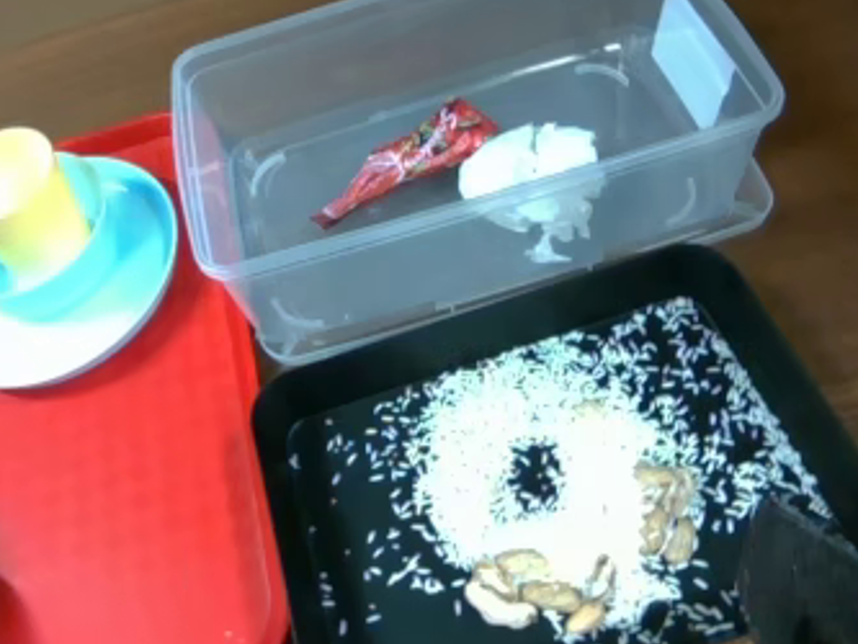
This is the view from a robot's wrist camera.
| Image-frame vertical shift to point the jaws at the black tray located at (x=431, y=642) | down |
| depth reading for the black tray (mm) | 395 |
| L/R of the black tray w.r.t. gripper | right |
